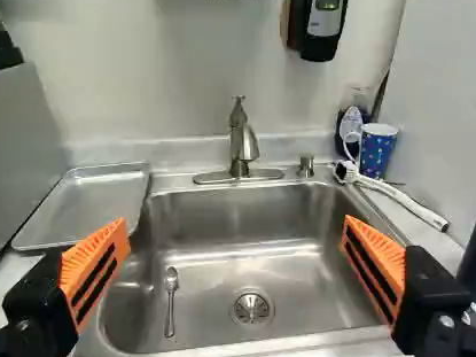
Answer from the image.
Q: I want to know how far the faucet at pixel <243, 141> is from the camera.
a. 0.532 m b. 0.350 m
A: a
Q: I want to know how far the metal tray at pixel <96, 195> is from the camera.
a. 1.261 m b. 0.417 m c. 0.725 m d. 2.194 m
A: c
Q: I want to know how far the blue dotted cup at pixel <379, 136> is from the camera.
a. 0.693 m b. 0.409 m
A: a
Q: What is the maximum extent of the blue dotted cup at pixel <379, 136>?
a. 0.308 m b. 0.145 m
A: b
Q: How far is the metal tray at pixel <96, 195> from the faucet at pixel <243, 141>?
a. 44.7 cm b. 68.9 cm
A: a
